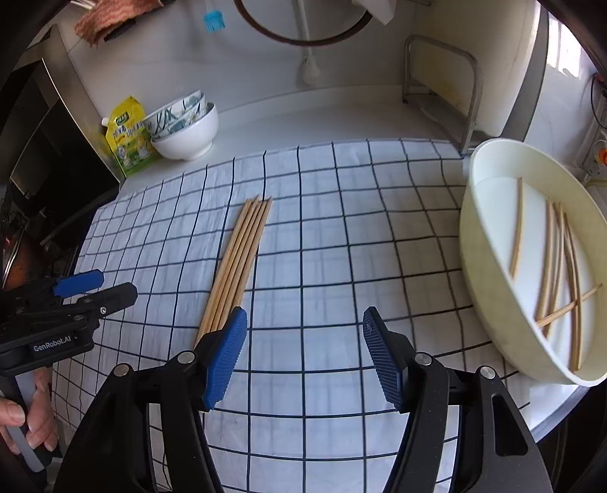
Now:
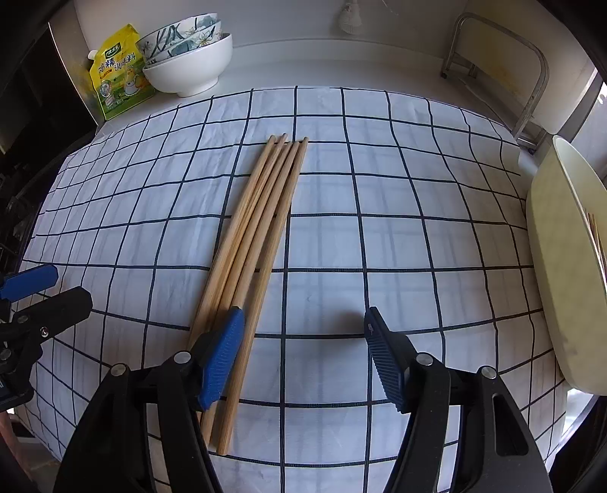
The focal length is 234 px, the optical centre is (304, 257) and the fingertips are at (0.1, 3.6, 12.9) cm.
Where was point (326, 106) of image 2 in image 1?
[286, 167]
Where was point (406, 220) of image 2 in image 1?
[335, 249]
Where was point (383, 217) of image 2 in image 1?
[318, 249]
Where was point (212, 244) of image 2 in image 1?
[211, 278]
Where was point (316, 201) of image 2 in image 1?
[274, 244]
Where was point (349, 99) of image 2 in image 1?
[303, 157]
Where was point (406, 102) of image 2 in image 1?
[348, 149]
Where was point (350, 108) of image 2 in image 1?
[304, 164]
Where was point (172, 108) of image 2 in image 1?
[179, 175]
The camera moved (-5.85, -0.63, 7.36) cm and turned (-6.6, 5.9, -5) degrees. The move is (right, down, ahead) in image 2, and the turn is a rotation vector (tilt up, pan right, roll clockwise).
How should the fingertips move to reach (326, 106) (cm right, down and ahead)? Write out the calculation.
In image 1: (286, 167)
Lens distortion: too large to triangulate
Depth: about 18.2 cm
Right of the camera: about 2.0 cm
Down from the camera: about -13.9 cm
From the fingertips = (right, down, depth) - fingertips = (2.0, -13.9, 18.2) - (0.1, 3.6, 12.9) = (1.9, -17.5, 5.3) cm
Is that point where the fingertips would close? no
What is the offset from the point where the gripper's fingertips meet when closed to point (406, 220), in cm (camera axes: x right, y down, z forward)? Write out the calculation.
In image 1: (335, 249)
Lens distortion: too large to triangulate
Depth: about 14.1 cm
Right of the camera: about 6.7 cm
Down from the camera: about -2.4 cm
From the fingertips = (right, down, depth) - fingertips = (6.7, -2.4, 14.1) - (0.1, 3.6, 12.9) = (6.6, -6.0, 1.2) cm
Is that point where the fingertips would close? no
